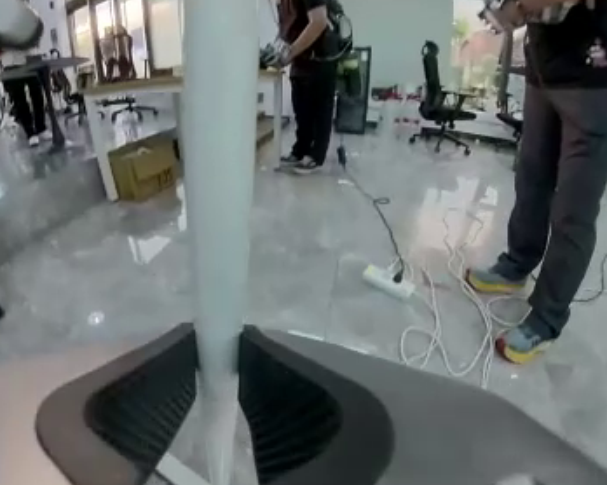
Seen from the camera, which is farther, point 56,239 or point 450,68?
point 450,68

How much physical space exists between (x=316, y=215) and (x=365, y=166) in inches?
39.93

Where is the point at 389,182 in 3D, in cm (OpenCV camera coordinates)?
(66.7, -43.8, 201.1)

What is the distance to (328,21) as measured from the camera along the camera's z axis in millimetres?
1433

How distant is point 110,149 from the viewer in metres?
1.454

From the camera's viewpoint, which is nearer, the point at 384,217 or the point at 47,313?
the point at 47,313

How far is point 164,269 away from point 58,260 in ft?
1.934

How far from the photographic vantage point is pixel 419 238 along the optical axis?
1.410 m

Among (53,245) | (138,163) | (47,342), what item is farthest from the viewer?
(138,163)

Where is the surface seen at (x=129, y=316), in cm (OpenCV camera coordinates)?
(-60.2, 29.3, 80.9)

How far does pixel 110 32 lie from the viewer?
199.6 cm

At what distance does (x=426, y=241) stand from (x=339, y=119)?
2.416 metres

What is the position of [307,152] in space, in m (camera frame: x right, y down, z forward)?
(0.055, -0.721, 2.084)

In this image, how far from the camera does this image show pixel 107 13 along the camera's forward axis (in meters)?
3.002

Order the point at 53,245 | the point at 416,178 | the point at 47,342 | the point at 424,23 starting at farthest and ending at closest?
1. the point at 424,23
2. the point at 416,178
3. the point at 53,245
4. the point at 47,342

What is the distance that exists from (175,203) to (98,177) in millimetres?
616

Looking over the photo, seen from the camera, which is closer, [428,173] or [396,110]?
[428,173]

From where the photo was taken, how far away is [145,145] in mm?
1757

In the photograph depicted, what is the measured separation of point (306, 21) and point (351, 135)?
189.8 cm

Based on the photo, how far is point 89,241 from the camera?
1100 millimetres

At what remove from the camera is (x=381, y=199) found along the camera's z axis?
1754 mm

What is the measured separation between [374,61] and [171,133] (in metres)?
3.061

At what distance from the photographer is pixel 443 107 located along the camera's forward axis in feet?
8.906
